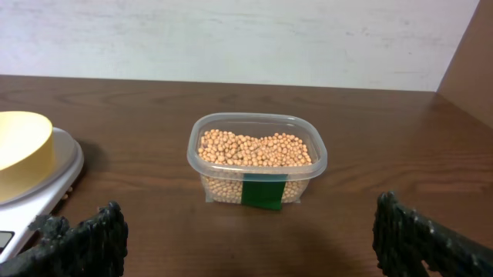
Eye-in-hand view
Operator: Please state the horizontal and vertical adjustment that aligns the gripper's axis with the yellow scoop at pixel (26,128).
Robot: Left 254 millimetres; down 39 millimetres
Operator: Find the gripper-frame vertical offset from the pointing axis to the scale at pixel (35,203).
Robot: Down 103 millimetres
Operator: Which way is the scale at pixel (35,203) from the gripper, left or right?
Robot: Left
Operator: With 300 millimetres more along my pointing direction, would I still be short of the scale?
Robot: No
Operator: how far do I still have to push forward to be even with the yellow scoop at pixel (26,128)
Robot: Approximately 192 millimetres
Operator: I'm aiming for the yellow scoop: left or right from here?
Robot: Left
